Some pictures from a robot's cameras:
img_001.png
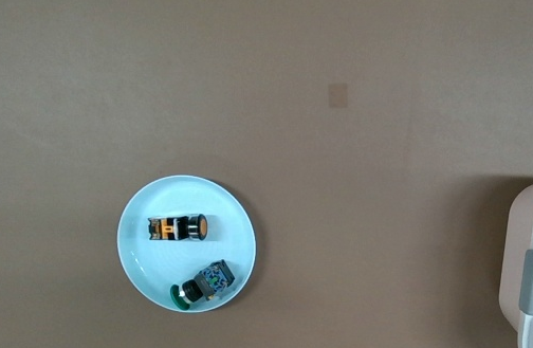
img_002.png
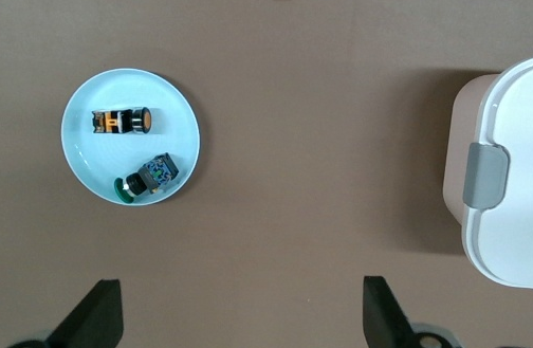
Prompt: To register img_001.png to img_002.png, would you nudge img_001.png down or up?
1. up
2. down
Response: 1. up

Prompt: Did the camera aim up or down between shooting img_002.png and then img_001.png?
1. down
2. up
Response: 2. up

